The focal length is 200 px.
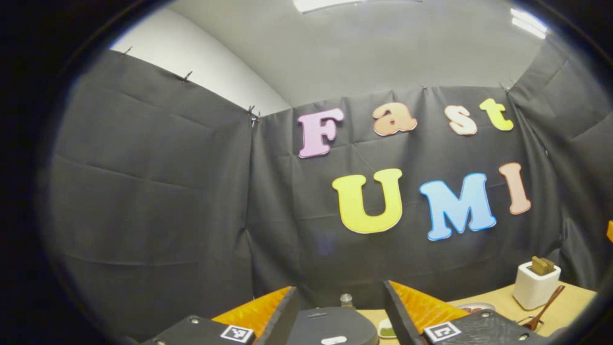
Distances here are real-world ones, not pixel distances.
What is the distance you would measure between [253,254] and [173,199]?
573 mm

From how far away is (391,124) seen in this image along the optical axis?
103.1 cm

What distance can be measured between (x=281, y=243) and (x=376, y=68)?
2613 mm

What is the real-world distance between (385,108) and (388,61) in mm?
1640

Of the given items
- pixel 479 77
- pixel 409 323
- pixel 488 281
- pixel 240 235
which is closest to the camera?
pixel 409 323

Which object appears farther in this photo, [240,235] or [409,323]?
[240,235]

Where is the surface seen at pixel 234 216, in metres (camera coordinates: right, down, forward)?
(-0.436, 0.282, 1.074)

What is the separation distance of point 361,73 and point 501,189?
244.2 centimetres

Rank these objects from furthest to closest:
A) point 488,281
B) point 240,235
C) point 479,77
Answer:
point 479,77 → point 240,235 → point 488,281

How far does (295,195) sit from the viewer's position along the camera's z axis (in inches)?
42.61

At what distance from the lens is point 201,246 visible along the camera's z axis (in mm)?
812

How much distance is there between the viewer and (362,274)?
30.77 inches

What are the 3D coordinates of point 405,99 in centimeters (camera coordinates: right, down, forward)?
(61.5, -55.9, 106.6)

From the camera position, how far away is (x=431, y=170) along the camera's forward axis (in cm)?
83.1

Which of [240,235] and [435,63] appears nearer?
[240,235]

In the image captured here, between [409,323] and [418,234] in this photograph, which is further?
[418,234]

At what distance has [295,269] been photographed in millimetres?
913

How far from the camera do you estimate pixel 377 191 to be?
90.7 cm

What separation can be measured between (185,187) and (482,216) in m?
1.466

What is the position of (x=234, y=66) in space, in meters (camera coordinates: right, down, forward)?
(-1.026, -1.600, 2.115)

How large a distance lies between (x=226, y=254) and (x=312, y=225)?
519 millimetres

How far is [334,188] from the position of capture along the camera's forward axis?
1004 mm

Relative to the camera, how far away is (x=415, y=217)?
781 millimetres
